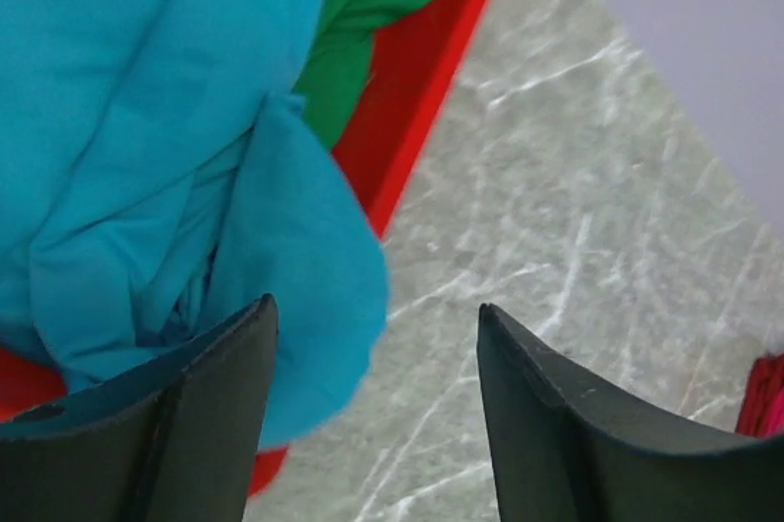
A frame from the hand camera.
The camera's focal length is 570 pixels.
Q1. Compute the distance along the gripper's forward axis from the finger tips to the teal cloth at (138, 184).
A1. Looking down the gripper's axis, the fingertips are behind the teal cloth at (138, 184) by 9.4 cm.

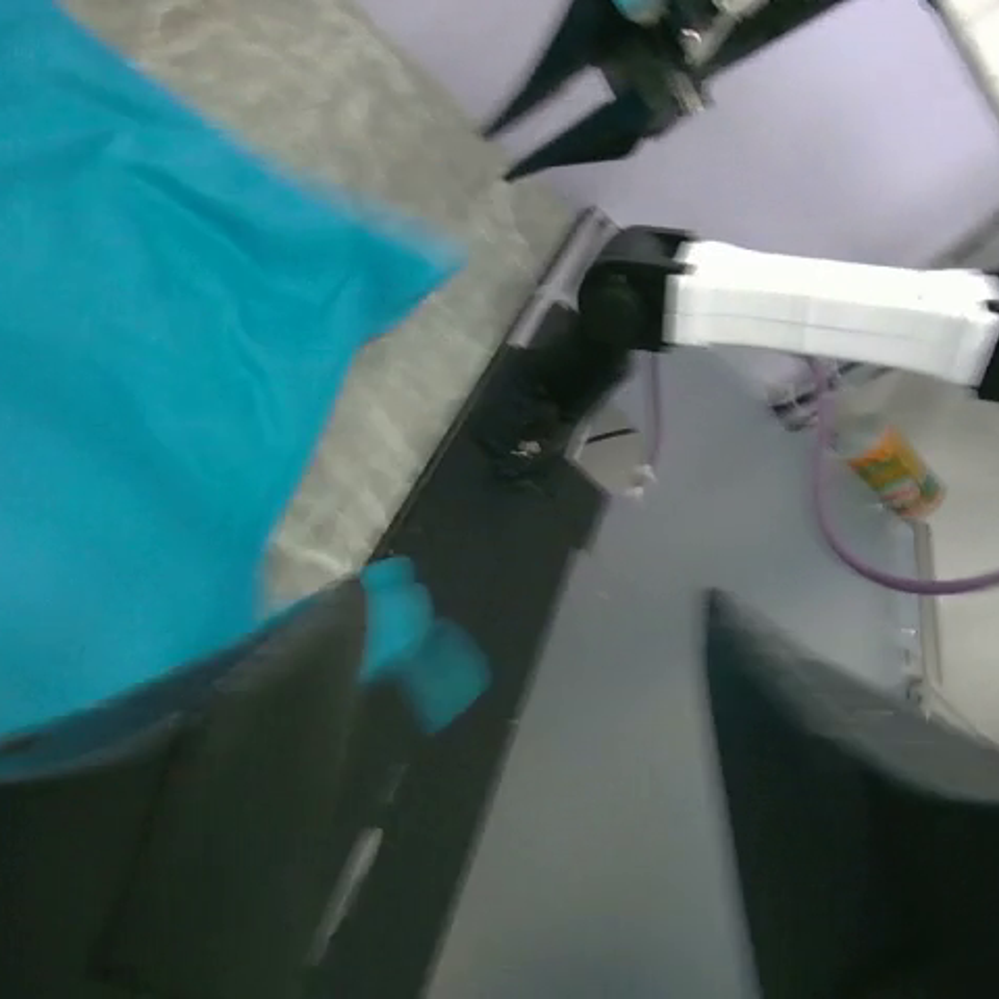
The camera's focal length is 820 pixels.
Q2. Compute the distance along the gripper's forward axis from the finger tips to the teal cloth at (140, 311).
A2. Looking down the gripper's axis, the fingertips are behind the teal cloth at (140, 311) by 26.2 cm.

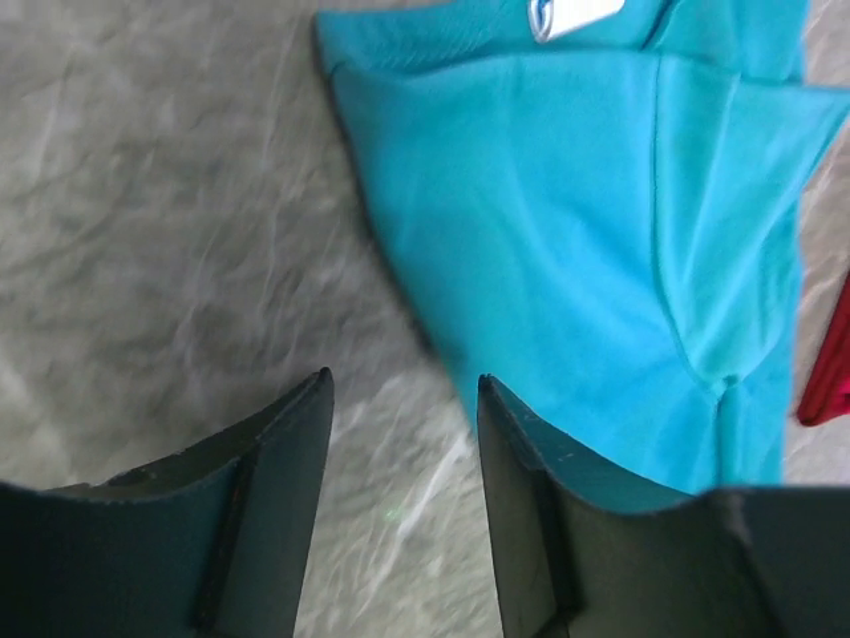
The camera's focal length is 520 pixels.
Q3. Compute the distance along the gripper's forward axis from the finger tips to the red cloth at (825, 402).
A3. Looking down the gripper's axis, the fingertips are behind the red cloth at (825, 402) by 14.0 cm.

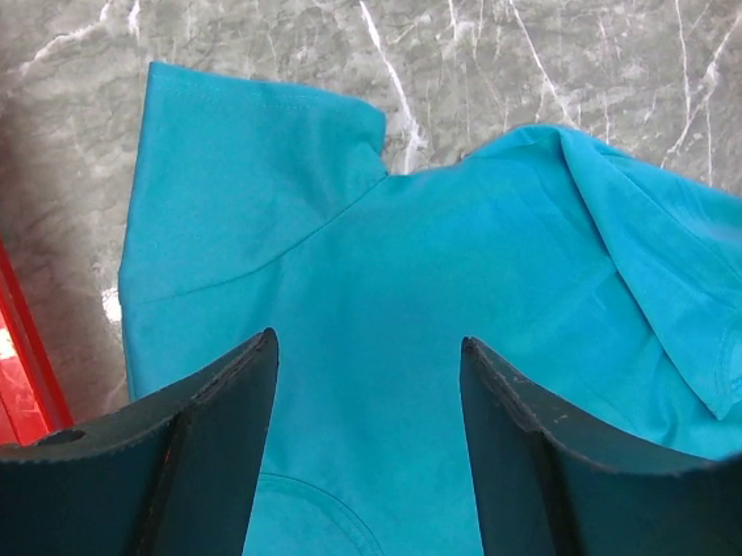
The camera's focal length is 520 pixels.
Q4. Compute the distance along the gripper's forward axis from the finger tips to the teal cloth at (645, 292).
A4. Looking down the gripper's axis, the fingertips are behind the teal cloth at (645, 292) by 16.0 cm.

